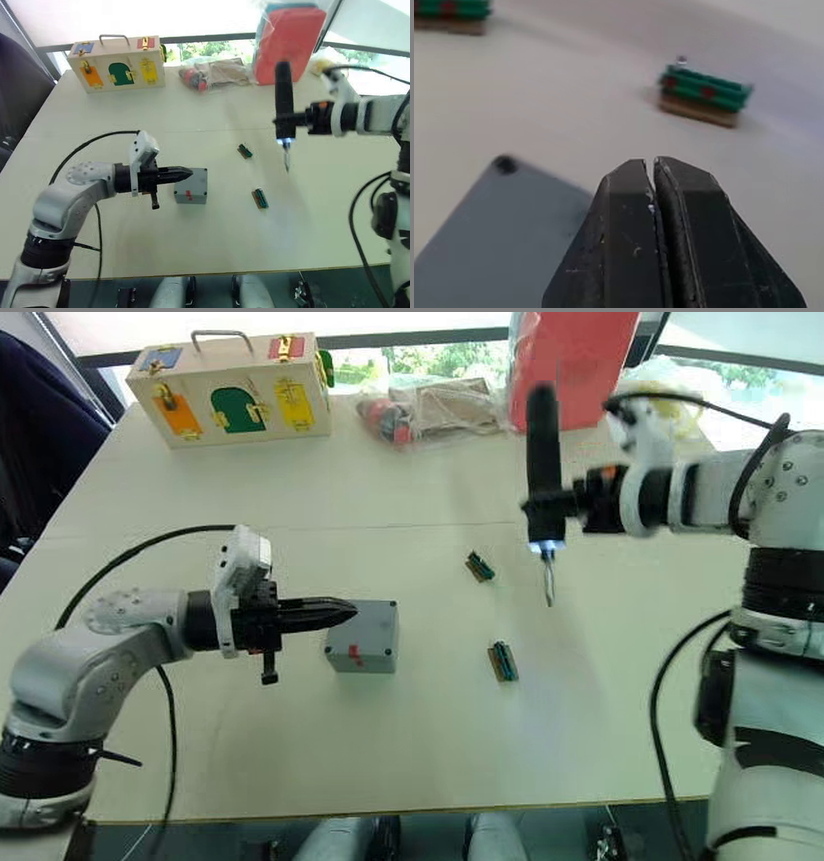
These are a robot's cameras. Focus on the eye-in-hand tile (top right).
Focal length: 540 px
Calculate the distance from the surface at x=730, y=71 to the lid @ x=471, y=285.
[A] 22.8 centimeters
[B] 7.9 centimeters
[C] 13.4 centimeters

A

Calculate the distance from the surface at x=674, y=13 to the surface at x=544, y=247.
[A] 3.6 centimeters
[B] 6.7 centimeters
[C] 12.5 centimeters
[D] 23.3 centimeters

D

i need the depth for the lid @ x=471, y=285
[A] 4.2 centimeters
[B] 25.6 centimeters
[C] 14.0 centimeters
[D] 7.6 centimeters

C

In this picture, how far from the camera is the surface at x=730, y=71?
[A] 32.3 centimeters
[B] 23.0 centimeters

A

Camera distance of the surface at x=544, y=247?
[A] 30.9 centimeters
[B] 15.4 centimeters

B

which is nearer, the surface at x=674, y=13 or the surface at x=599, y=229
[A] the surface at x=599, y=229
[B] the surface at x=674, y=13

A

